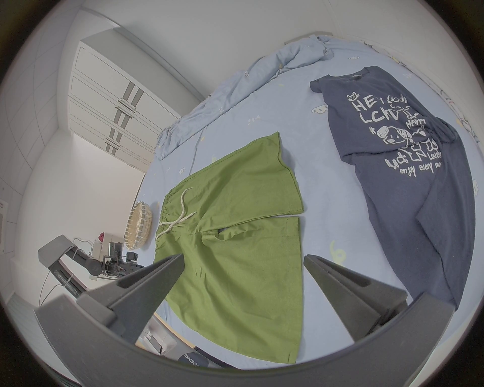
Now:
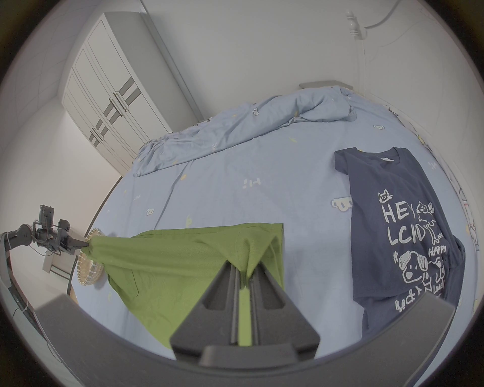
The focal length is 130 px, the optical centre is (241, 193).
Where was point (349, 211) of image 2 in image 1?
[326, 111]
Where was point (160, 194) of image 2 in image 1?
[187, 157]
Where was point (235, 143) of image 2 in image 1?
[237, 102]
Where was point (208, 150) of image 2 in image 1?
[216, 114]
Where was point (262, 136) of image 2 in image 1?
[257, 91]
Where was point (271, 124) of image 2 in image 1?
[261, 80]
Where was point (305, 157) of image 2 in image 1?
[290, 92]
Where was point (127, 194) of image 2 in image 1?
[158, 174]
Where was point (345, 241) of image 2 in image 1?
[326, 128]
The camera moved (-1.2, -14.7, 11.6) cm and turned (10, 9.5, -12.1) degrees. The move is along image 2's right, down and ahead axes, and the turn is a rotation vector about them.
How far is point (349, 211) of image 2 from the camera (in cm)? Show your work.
Match in image 1: (326, 111)
Lens distortion: too large to triangulate
Depth: about 21.0 cm
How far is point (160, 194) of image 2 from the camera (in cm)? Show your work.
Match in image 1: (187, 157)
Lens distortion: too large to triangulate
Depth: about 48.0 cm
